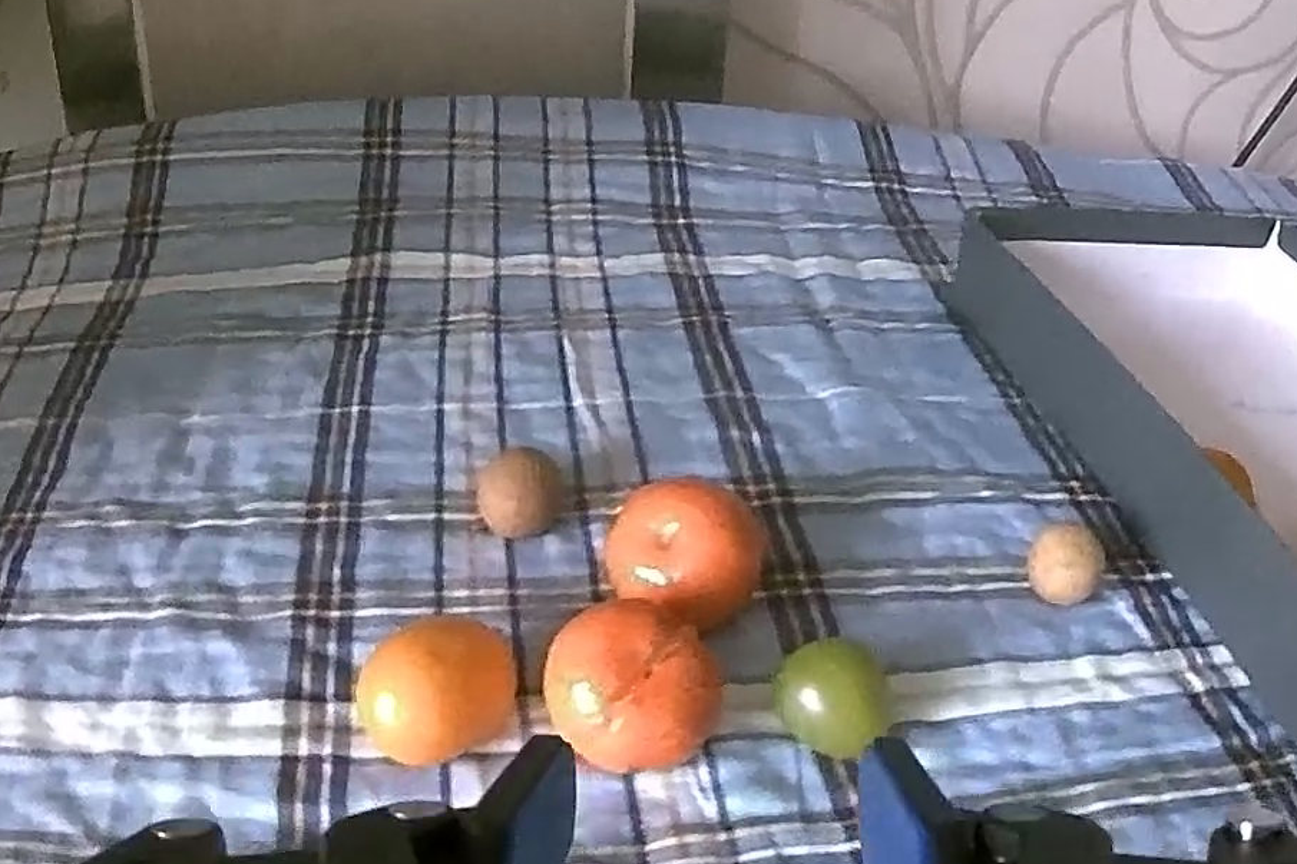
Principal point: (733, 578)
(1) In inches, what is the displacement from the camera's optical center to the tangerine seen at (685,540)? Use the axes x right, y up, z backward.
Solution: (-0.3, -0.2, -10.2)
